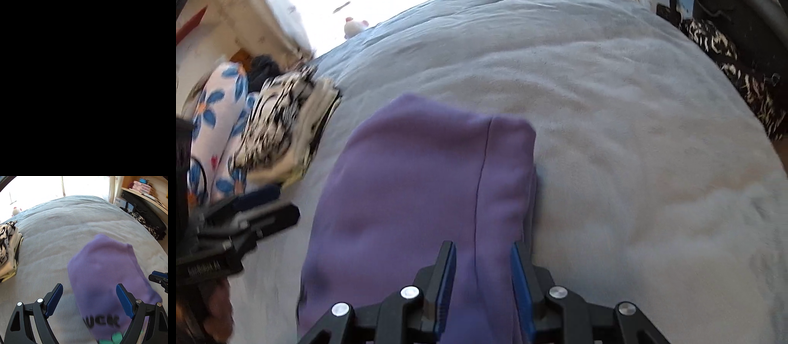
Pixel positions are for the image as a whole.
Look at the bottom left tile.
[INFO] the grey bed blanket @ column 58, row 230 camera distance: 357 millimetres.
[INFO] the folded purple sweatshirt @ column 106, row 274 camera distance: 162 millimetres.
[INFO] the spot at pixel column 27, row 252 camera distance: 280 millimetres.
